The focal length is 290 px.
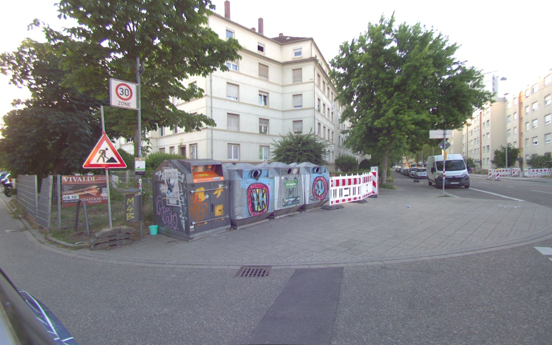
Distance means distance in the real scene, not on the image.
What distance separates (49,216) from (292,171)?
7050 millimetres

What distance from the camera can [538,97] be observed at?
148 feet

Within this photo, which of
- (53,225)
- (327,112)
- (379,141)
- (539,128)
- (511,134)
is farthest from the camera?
(511,134)

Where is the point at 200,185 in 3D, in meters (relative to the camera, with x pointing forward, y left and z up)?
(6.42, 1.59, -0.30)

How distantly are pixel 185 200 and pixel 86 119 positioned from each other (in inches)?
347

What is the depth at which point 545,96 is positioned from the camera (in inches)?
1695

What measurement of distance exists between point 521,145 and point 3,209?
71549 millimetres

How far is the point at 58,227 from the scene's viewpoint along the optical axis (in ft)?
26.3

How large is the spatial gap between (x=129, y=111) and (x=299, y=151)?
12509 mm

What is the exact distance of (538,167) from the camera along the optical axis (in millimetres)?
40481

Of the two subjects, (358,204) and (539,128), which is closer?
(358,204)

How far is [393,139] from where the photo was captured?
20.9m

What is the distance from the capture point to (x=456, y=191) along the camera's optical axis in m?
17.3

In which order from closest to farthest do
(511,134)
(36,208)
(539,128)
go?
(36,208) → (539,128) → (511,134)

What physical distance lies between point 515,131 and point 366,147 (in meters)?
55.6

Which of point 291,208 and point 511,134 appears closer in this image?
point 291,208

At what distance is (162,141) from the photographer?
3340cm

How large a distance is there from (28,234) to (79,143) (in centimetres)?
476

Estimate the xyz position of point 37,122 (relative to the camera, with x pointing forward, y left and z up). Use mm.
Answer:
(12794, 10465, 2139)

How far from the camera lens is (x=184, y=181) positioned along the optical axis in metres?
6.26

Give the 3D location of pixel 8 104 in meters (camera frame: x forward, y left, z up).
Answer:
(13.74, 12.62, 3.13)

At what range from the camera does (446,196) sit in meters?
14.0

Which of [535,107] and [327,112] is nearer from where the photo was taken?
[327,112]
